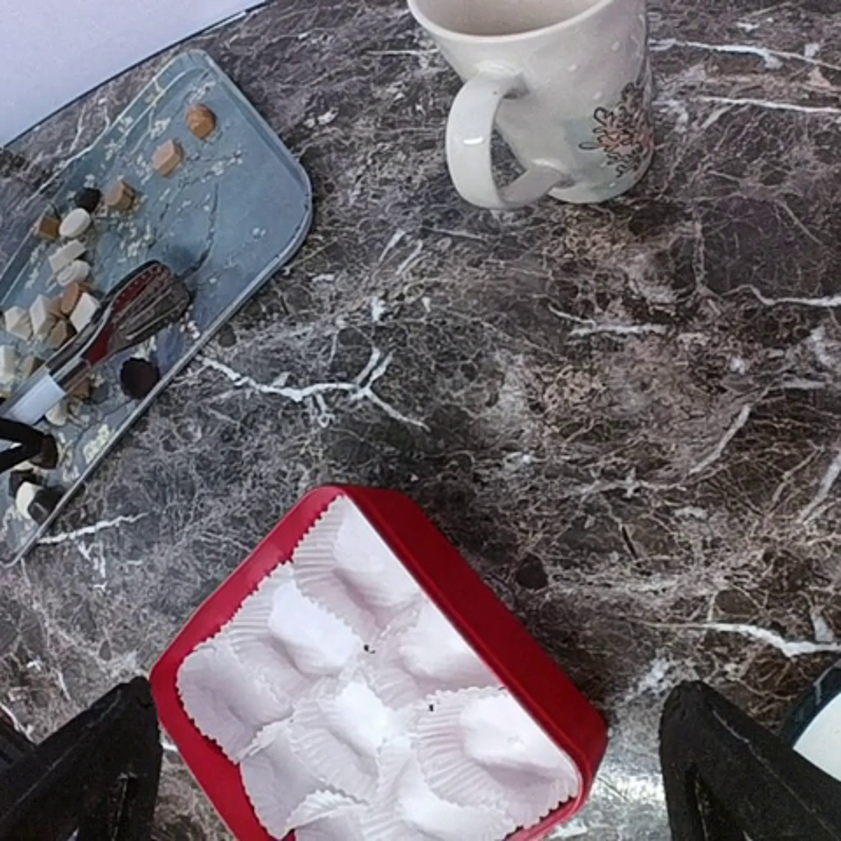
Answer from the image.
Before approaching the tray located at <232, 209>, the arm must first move 0.129 m to the left and 0.051 m up.
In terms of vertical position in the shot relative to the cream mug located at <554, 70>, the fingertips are further down.
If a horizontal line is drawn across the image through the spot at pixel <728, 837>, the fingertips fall above it.
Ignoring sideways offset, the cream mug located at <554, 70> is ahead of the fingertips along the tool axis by 0.162 m.
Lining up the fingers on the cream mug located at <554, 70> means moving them 0.052 m to the right and 0.121 m up.
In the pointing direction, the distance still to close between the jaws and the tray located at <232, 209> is 0.368 m.
